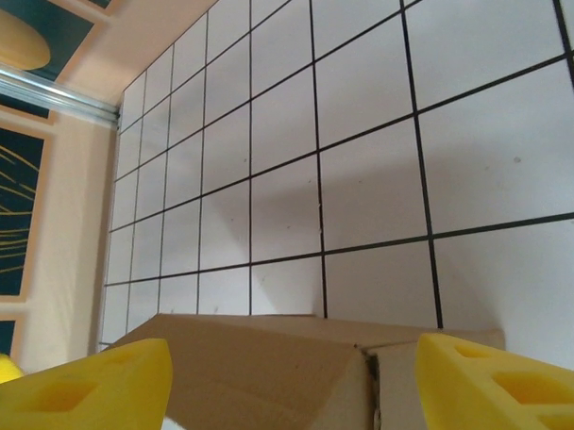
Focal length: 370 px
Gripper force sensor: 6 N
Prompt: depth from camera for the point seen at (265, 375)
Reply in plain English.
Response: Seen from the camera, the point seen at (265, 375) lies at a depth of 14.7 cm.

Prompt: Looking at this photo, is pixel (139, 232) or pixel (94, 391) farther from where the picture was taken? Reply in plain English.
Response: Checking pixel (139, 232) against pixel (94, 391), the farther from the camera turns out to be pixel (139, 232).

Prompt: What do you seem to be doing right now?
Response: Reaching towards a brown cardboard-like object

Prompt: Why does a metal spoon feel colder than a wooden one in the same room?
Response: Metal conducts heat away from your hand faster than wood does.

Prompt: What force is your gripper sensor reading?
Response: 6 N

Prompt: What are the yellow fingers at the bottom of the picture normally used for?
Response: They are used for gripping and holding objects.

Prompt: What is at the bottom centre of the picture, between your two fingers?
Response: It is a brown, cardboard-like object with a dark gap between two of its parts.

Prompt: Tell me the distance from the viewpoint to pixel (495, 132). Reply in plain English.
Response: Pixel (495, 132) appears at a camera distance of 25.4 cm.

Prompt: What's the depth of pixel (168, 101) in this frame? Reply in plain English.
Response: Along the camera's viewing axis, pixel (168, 101) is 61.5 cm out.

